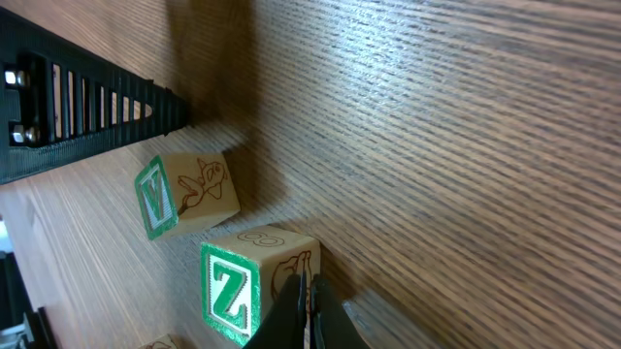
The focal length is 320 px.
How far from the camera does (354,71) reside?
0.100 metres

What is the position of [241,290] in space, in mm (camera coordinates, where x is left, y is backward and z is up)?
(21, -99, -37)

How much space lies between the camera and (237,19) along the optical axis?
13.3cm

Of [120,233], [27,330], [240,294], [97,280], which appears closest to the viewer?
[240,294]

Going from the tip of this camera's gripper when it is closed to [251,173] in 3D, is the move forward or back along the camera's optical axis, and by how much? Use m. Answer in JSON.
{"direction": "forward", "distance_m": 0.039}

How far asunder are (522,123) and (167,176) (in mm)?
116

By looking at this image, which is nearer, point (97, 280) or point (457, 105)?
point (457, 105)

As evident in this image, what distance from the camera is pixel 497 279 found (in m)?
0.079

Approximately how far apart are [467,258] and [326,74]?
0.233 ft

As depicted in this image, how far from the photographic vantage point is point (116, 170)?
0.733 ft

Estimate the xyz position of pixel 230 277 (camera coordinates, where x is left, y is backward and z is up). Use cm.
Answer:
(2.5, -10.2, -3.4)

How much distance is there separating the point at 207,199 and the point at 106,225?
0.548 ft

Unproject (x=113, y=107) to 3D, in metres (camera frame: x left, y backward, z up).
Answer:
(0.091, -0.146, 0.031)

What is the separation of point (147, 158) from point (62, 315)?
295mm

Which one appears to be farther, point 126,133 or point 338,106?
point 126,133

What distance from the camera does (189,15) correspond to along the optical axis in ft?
0.507

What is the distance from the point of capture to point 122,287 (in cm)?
23.3

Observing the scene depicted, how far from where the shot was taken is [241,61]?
0.133 m

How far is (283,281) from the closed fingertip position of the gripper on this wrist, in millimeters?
9

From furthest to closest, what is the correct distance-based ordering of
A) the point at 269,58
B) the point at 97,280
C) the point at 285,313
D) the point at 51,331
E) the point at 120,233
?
the point at 51,331 → the point at 97,280 → the point at 120,233 → the point at 269,58 → the point at 285,313

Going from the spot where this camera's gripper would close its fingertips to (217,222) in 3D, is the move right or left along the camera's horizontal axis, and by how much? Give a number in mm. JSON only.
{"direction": "left", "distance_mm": 40}

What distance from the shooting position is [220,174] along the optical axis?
0.455 ft

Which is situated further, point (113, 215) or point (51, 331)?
point (51, 331)

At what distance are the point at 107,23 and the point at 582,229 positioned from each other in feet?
0.903

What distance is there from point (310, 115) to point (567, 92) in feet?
0.234

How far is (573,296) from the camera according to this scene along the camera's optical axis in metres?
0.070

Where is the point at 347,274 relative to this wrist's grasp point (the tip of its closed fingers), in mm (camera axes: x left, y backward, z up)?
(-14, -12, 0)
